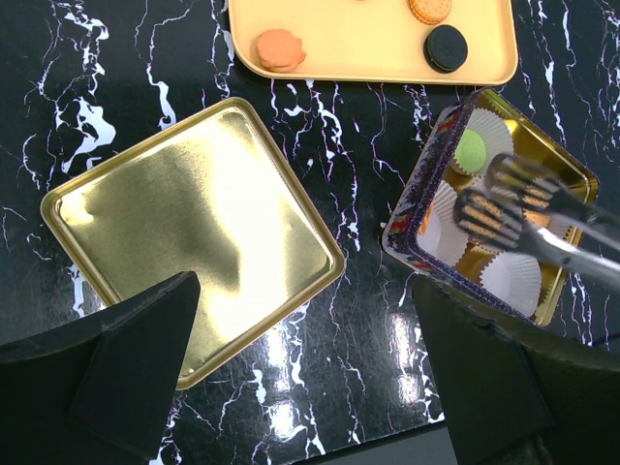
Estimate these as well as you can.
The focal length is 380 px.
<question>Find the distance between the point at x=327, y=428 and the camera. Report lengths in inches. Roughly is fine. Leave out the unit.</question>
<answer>13</answer>
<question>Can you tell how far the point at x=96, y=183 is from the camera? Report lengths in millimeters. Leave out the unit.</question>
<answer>283</answer>
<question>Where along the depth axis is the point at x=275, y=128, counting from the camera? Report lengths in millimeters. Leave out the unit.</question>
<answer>331</answer>
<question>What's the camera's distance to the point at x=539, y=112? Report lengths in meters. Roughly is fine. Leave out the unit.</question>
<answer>0.43</answer>
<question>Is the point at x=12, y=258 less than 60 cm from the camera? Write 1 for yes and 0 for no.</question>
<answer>1</answer>
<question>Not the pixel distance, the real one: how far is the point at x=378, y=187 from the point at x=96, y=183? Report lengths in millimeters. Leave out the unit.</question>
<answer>238</answer>
